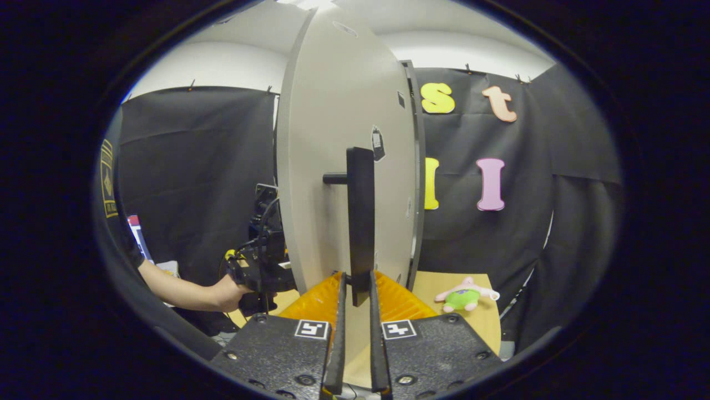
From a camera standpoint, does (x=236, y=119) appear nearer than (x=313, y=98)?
No

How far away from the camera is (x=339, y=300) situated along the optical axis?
0.094 metres

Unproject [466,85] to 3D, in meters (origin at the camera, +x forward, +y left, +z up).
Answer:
(0.648, -0.623, 0.767)

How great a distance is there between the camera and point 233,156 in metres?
0.592

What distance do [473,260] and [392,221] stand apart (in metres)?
0.809

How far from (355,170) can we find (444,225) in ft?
2.780

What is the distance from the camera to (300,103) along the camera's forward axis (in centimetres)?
10.0

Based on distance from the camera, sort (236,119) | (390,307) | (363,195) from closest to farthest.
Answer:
(390,307), (363,195), (236,119)

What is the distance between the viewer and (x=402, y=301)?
88 mm

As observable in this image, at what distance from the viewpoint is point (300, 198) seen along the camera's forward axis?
0.113 metres

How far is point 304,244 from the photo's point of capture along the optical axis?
0.118 meters

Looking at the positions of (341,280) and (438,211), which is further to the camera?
(438,211)

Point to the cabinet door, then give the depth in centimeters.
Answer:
(333, 166), 13.6 centimeters

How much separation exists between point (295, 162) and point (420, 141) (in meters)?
0.320

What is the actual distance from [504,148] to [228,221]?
135.0 centimetres

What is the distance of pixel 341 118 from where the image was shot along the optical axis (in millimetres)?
138

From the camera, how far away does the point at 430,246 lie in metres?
0.857

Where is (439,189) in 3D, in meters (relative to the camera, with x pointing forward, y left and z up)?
(0.814, -0.405, 0.085)
